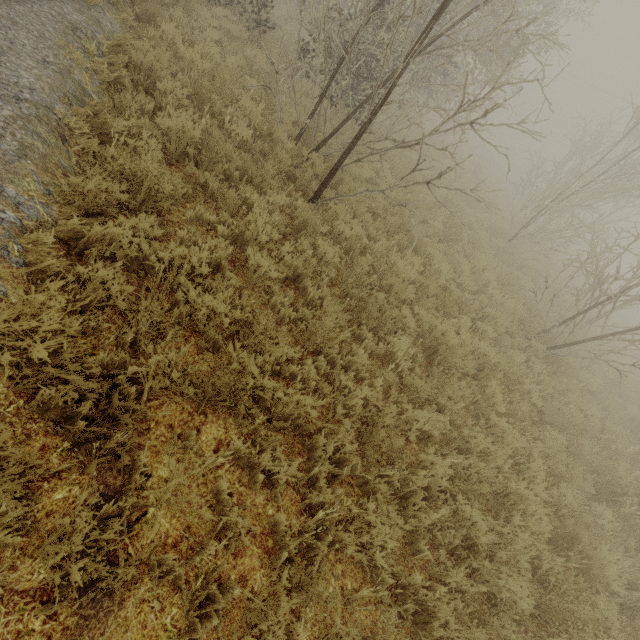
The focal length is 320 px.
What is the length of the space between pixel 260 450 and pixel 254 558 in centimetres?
86

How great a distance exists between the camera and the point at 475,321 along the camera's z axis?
306 inches

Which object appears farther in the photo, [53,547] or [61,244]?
[61,244]

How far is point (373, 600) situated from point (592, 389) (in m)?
9.61

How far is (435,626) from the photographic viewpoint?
2.95 m

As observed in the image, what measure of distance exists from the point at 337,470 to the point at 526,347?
8.05 metres

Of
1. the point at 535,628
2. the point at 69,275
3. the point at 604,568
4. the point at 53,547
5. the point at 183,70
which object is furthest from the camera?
the point at 183,70

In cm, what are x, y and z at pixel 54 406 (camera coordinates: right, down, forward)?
(-197, 64, 238)

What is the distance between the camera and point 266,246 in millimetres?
4762

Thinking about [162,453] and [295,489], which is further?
[295,489]

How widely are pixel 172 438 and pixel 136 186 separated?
2.96 meters

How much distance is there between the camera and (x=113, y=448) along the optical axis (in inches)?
93.0

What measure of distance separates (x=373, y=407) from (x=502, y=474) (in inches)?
96.0

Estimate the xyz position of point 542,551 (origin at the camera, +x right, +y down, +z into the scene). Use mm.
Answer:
(3118, 3244, 4484)

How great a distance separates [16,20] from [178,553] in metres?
6.25

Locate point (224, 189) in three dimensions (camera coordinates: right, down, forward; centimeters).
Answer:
(-141, -192, 472)

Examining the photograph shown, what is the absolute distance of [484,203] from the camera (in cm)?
488

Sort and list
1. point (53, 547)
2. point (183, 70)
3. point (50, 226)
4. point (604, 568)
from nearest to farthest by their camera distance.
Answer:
point (53, 547) < point (50, 226) < point (604, 568) < point (183, 70)

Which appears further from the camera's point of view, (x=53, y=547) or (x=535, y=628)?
(x=535, y=628)

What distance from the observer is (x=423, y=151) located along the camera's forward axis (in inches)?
562

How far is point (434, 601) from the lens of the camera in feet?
10.2

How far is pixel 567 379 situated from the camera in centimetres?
879

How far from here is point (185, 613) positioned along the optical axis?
2.30 m
